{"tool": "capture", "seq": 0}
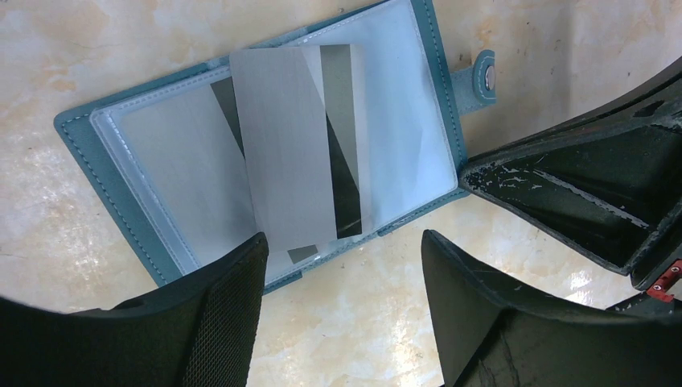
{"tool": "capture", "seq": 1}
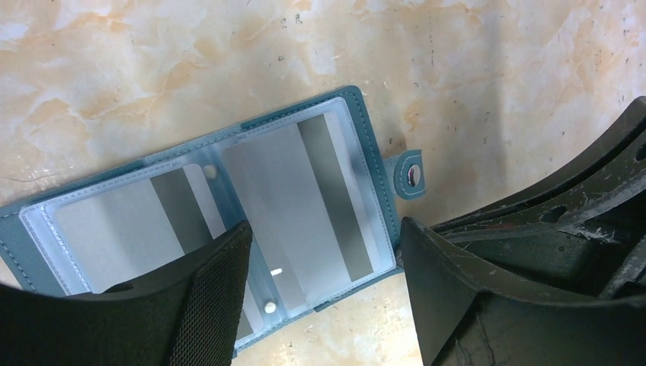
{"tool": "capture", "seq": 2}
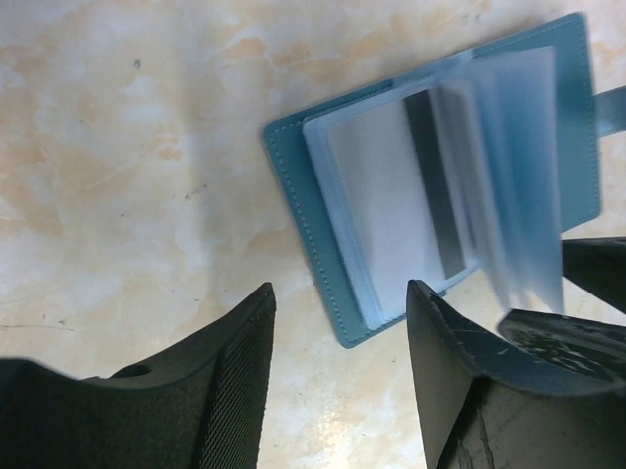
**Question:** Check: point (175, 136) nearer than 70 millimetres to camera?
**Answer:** Nope.

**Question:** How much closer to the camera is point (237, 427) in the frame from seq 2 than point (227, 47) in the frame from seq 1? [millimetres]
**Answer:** 48

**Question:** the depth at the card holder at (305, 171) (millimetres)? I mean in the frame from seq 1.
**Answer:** 154

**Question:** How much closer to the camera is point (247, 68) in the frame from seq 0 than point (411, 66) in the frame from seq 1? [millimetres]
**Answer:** 35

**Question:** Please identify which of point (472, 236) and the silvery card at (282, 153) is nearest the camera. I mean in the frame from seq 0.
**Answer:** silvery card at (282, 153)

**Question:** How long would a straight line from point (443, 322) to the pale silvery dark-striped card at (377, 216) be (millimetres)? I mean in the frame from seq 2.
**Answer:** 84

